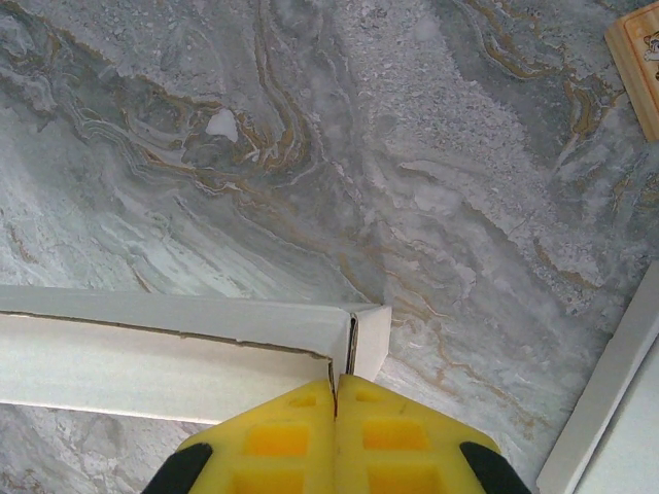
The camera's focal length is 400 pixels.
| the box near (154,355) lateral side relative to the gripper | left |
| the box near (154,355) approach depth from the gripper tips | 0.5 in |
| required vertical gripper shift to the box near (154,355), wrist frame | 0.1 in up |
